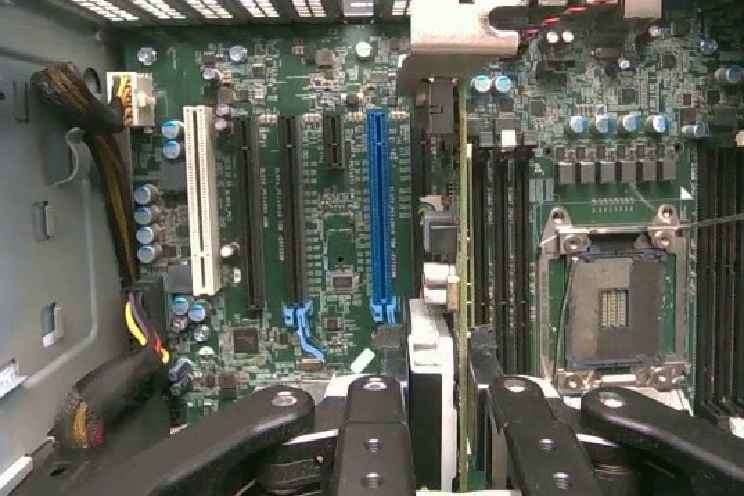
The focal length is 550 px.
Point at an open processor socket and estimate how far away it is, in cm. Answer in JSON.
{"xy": [617, 304], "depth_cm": 27.3}
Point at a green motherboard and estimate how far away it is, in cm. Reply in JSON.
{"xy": [306, 89], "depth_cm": 25.7}
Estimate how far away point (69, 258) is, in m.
0.214
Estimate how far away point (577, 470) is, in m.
0.077
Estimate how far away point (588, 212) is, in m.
0.269
